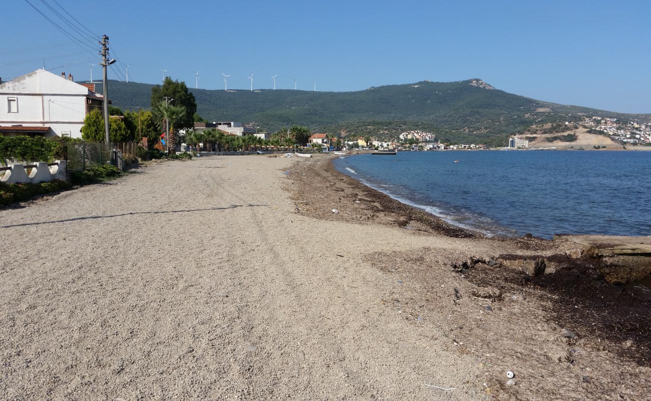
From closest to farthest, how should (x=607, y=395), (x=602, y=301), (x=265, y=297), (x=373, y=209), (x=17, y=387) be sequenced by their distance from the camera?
(x=17, y=387) → (x=607, y=395) → (x=265, y=297) → (x=602, y=301) → (x=373, y=209)

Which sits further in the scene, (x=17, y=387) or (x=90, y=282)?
(x=90, y=282)

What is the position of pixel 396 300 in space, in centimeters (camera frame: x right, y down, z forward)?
(111, 155, 775)

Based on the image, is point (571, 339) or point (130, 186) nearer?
point (571, 339)

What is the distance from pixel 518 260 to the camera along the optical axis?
11.2m

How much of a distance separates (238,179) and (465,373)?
26.5 metres

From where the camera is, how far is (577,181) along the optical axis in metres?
48.3

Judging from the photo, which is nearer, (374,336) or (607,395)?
(607,395)

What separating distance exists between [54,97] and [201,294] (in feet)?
163

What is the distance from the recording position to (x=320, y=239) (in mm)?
12203

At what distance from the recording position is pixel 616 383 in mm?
5547

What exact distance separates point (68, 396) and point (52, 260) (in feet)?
16.3

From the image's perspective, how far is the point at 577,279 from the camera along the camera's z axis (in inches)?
397

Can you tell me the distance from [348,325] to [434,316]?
1.37 meters

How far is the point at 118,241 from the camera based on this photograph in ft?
34.4

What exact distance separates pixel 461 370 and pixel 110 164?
1099 inches

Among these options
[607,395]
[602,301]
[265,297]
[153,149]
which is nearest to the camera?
[607,395]

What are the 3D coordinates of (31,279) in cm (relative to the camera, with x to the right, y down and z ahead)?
(-439, 118, 746)

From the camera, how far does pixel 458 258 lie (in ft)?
36.1

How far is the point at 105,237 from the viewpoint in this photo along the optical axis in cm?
1088

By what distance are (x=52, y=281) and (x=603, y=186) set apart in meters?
44.7

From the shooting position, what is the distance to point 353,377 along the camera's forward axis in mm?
5133

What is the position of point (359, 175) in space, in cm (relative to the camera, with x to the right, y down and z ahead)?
(365, -264, 5322)
